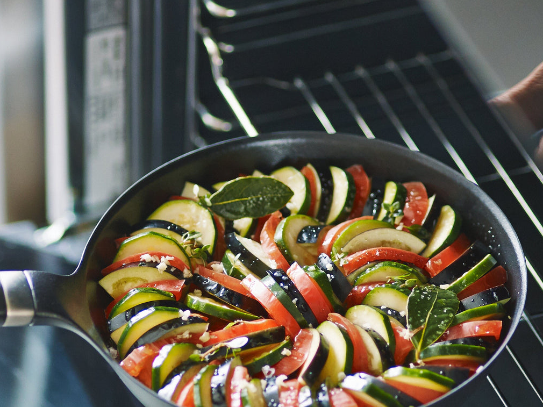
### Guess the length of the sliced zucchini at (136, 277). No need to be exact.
Around 5 centimeters long.

